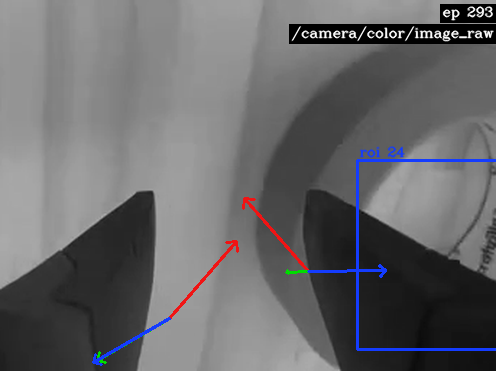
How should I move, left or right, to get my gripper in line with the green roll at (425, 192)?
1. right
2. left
1.
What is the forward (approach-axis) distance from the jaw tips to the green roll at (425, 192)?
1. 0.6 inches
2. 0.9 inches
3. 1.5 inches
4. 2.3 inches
4.
